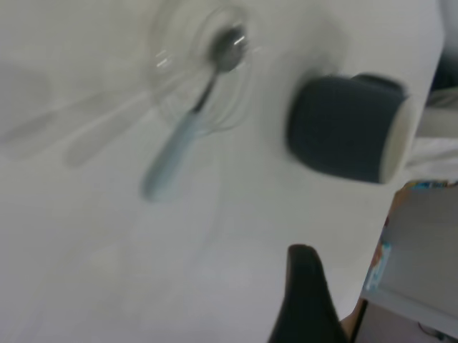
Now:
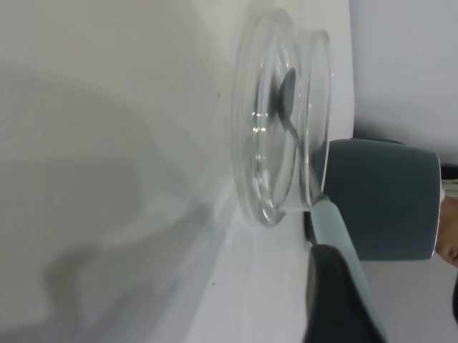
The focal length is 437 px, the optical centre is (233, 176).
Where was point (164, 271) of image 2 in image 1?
[94, 153]
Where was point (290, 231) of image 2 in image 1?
[257, 149]
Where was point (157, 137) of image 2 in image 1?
[84, 80]
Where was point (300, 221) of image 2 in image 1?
[277, 144]
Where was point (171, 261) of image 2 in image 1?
[100, 149]
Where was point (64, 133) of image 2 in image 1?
[15, 79]
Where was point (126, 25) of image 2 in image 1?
[56, 23]
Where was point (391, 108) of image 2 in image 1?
out of view
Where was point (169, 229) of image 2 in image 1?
[97, 130]
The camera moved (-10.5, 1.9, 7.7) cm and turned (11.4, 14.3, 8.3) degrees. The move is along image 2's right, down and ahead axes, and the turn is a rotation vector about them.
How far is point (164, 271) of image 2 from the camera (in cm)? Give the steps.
In image 1: (94, 153)
Lens distortion: small
With the camera's turn undone = (94, 153) rotated by (-11.4, -14.3, -8.3) degrees = (-38, 275)
Shift in x = -38 − 164 = -202 px
Pixels from centre = -38 − 233 = -271 px
Depth = (focal length × move right − pixels from centre × move ahead) ÷ shift = (437 × (-10.5) − (-271) × 7.7) ÷ (-202) = (-4588.5 − (-2086.7)) ÷ (-202) = -2501.8 ÷ (-202) = 12.4 cm
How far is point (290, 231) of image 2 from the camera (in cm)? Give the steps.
In image 1: (257, 149)
Lens distortion: small
With the camera's turn undone = (257, 149) rotated by (-11.4, -14.3, -8.3) degrees = (149, 242)
Shift in x = 149 − 290 = -141 px
Pixels from centre = 149 − 233 = -84 px
Depth = (focal length × move right − pixels from centre × move ahead) ÷ shift = (437 × (-10.5) − (-84) × 7.7) ÷ (-141) = (-4588.5 − (-646.8)) ÷ (-141) = -3941.7 ÷ (-141) = 28.0 cm
